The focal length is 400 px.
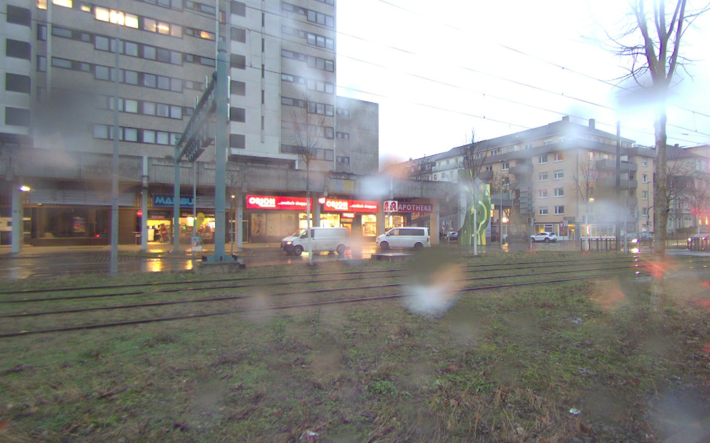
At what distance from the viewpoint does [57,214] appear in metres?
43.2

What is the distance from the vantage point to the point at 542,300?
24.3ft

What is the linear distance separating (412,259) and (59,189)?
2633 centimetres

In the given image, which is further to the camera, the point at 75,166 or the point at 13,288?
the point at 75,166

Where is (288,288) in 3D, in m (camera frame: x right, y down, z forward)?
(-1.48, 1.44, 8.93)

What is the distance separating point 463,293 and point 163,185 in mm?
34716

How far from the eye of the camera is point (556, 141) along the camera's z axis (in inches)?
2496

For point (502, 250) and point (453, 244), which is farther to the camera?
point (453, 244)

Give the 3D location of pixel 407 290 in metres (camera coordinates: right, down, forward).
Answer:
(1.16, 1.47, 8.79)

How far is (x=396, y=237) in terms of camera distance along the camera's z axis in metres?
34.7

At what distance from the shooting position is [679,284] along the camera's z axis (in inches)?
364

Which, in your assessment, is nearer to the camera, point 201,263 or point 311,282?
point 311,282

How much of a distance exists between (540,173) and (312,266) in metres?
62.1

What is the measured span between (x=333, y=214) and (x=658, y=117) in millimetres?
46186

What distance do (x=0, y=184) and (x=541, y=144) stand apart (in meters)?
68.0

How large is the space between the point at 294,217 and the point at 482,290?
34899mm

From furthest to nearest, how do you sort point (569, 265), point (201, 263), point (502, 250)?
point (502, 250) > point (569, 265) > point (201, 263)

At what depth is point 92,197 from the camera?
1162 inches

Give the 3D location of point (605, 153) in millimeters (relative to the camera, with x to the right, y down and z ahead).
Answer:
(41592, -10866, 65198)

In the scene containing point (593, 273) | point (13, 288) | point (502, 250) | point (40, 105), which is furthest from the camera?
point (40, 105)

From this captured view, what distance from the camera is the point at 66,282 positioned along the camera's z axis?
9.98 metres

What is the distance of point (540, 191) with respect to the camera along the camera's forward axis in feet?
218

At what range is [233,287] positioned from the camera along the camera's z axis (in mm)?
9222
